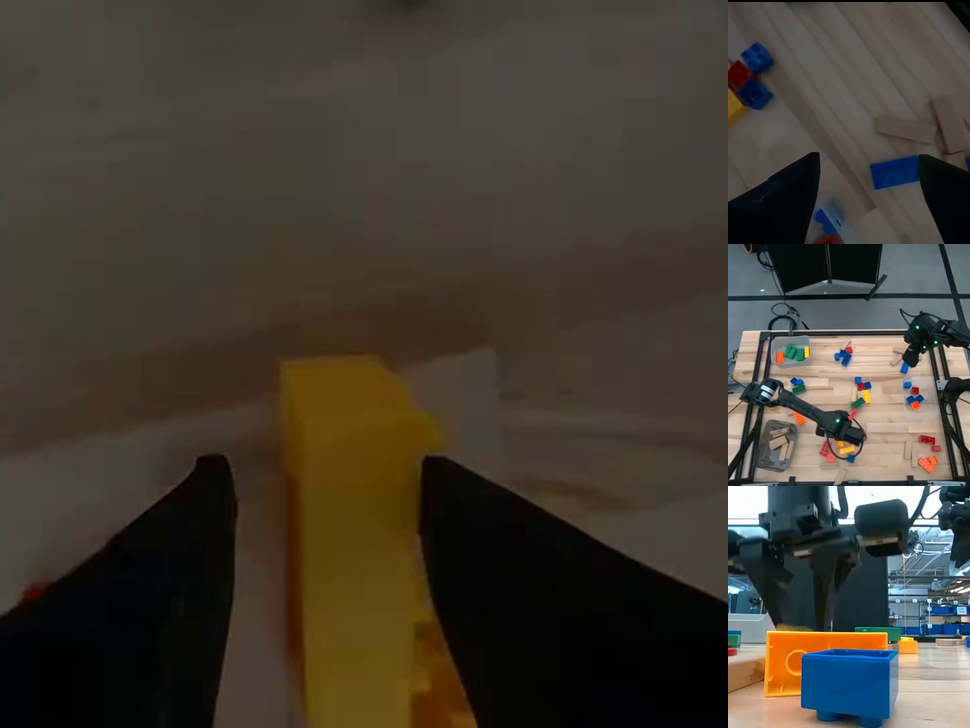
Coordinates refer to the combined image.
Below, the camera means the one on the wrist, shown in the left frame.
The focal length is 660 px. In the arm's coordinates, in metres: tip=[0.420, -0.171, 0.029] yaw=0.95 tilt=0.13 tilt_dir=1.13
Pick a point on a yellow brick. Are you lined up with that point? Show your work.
Yellow brick: pixel (348, 528)
Going straight down, the gripper lands at: (332, 484)
Gap right in the picture ≈ 0.001 m
Gap up in the picture ≈ -0.005 m
Picture right, in the arm's axes = (cos(yaw), sin(yaw)) = (cos(0.95), sin(0.95)) = (0.582, 0.813)
Picture up, in the arm's axes = (-sin(yaw), cos(yaw)) = (-0.813, 0.582)
Move = gap right × picture right + gap up × picture up = 0.001 × (0.582, 0.813) + (-0.005) × (-0.813, 0.582) = (0.005, -0.002) m
New position = tip + move = (0.420, -0.171) + (0.005, -0.002) = (0.425, -0.173) m
Distance to move = √(0.005² + (-0.002)²) = 0.005 m
Lined up (within 0.02 m)? 0.005 < 0.02, so yes
